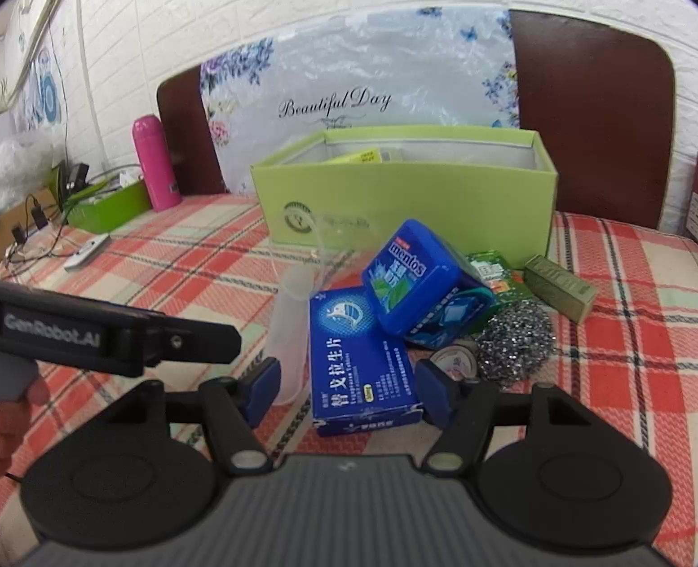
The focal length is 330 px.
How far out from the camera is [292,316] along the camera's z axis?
246 millimetres

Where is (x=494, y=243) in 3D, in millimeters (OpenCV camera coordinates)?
(118, -33, 251)

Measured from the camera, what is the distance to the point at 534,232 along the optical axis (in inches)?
9.04

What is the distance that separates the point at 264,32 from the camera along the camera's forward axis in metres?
0.390

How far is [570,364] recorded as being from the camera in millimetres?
175

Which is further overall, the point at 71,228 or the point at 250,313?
the point at 71,228

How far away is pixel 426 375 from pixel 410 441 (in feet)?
0.213

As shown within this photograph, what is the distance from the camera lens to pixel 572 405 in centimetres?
7.0

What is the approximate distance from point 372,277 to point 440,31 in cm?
31.1

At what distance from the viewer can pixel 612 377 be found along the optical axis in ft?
0.513

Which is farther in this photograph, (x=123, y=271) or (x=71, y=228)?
(x=71, y=228)

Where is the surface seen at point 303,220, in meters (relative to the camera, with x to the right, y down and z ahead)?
(-0.044, -0.061, 0.321)

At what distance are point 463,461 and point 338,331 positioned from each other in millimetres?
152

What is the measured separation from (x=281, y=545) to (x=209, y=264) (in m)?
0.341

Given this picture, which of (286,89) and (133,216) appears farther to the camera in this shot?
(133,216)

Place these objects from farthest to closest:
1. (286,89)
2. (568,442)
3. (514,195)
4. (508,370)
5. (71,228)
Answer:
(71,228) → (286,89) → (514,195) → (508,370) → (568,442)

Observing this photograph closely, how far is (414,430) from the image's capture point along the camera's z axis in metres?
0.163

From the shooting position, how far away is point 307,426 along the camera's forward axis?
172mm

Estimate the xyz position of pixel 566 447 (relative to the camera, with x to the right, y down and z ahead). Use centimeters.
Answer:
(4.5, 3.4, 5.3)

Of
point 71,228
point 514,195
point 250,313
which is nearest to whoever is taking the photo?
point 514,195

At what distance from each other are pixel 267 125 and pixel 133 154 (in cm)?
48.6

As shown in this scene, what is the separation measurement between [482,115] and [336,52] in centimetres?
20.0

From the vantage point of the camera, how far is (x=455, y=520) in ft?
0.134
